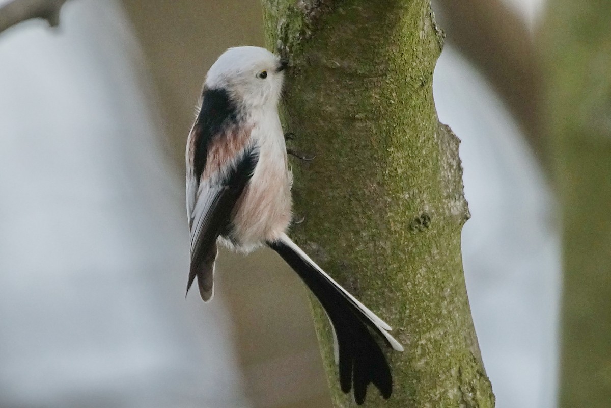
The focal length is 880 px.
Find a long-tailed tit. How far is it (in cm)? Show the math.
Position in the image: (265, 203)
Opposite edges: (205, 76), (362, 401)
Span in pixels = √((362 - 205)² + (401 - 76)²) = 361 px
Physical span ≈ 12.0 cm
Depth = focal length · physical span / span in pixels = 880 · 12.0 / 361 = 29.3 cm
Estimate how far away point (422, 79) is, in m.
0.250
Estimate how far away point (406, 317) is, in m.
0.265
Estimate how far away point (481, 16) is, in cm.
40.4
